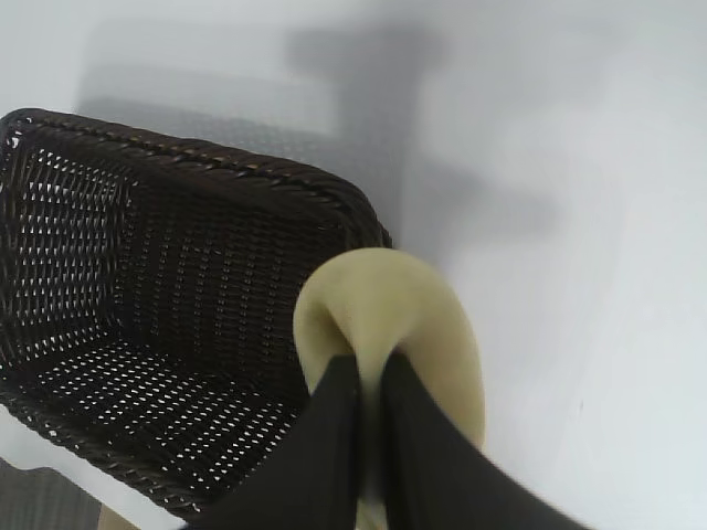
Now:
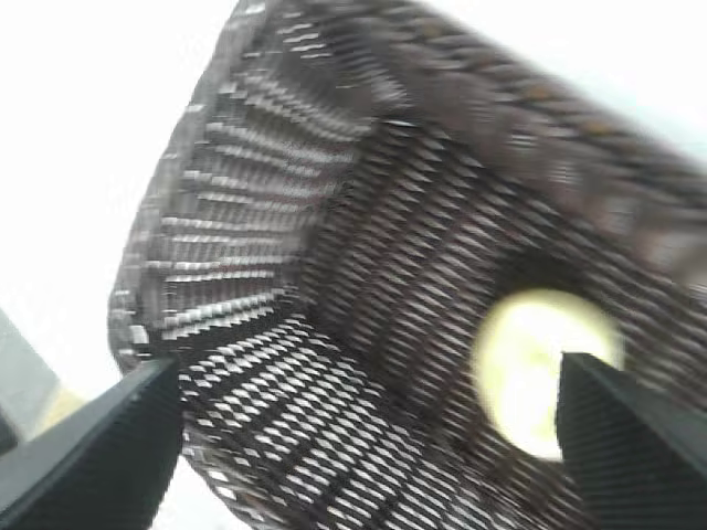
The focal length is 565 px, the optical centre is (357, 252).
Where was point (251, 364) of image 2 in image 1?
[79, 369]
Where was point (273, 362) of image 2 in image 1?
[98, 365]
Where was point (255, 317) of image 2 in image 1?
[83, 341]
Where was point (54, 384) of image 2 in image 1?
out of view
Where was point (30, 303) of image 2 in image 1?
out of view
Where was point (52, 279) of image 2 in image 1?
out of view
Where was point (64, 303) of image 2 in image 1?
out of view
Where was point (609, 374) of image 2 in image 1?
on the gripper
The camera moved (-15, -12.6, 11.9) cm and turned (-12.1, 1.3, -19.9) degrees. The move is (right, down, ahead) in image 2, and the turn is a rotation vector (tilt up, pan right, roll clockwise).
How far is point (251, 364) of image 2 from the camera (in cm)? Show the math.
In image 1: (79, 369)
Lens distortion: small
With the camera's turn undone = (79, 369) rotated by (12.1, -1.3, 19.9) degrees = (61, 147)
Shift in y = 147 − 364 = -217 px
Pixels from centre = 147 − 252 = -105 px
Depth = (focal length × move down − pixels from centre × move ahead) / shift = (565 × (-12.6) − (-105) × 11.9) / (-217) = (-7119 − (-1249.5)) / (-217) = -5869.5 / (-217) = 27.0 cm
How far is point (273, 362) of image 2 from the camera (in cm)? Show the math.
In image 1: (98, 365)
Lens distortion: small
With the camera's turn undone = (98, 365) rotated by (12.1, -1.3, 19.9) degrees = (81, 150)
Shift in y = 150 − 362 = -212 px
Pixels from centre = 150 − 252 = -102 px
Depth = (focal length × move down − pixels from centre × move ahead) / shift = (565 × (-12.6) − (-102) × 11.9) / (-212) = (-7119 − (-1213.8)) / (-212) = -5905.2 / (-212) = 27.9 cm
